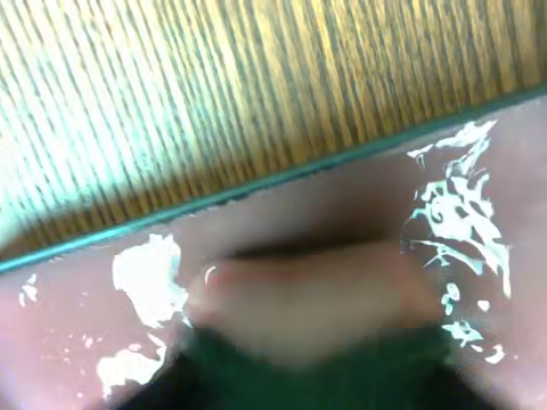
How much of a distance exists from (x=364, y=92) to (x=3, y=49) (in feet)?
0.276

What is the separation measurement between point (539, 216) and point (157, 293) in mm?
95

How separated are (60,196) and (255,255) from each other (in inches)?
2.04

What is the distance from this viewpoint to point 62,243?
0.101 metres

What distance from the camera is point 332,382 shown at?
6.3 centimetres

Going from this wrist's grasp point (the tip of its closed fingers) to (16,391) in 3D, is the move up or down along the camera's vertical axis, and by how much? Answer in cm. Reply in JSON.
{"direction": "down", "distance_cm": 1.9}

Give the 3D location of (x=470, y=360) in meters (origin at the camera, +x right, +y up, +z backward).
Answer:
(0.051, -0.040, -0.091)

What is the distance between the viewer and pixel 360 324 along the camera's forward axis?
67 mm

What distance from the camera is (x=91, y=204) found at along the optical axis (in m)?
0.099

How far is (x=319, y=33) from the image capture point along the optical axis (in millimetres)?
81

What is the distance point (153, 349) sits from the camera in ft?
0.335

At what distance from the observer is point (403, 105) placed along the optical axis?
82mm

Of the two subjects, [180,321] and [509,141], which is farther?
[180,321]

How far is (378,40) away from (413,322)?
0.060 meters

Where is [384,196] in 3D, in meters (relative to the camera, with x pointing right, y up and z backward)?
(0.026, 0.002, -0.085)

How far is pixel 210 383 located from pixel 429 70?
7.9 centimetres

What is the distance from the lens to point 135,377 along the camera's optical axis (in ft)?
0.345

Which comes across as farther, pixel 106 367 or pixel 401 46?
pixel 106 367

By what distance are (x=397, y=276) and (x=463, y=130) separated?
1.41 inches

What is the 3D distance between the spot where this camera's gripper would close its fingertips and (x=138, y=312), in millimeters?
44

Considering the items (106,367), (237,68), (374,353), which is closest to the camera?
(374,353)

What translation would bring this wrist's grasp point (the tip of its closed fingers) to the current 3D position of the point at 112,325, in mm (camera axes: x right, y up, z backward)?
(-51, 2, -7)

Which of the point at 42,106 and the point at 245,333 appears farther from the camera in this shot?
the point at 42,106

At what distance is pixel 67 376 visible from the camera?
0.108 meters

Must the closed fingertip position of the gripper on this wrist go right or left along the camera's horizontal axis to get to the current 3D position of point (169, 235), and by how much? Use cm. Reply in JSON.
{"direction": "left", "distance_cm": 3.4}

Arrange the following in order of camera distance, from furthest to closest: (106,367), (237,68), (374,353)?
1. (106,367)
2. (237,68)
3. (374,353)

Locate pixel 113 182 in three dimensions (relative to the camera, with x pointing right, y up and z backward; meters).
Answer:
(-0.039, 0.006, -0.096)
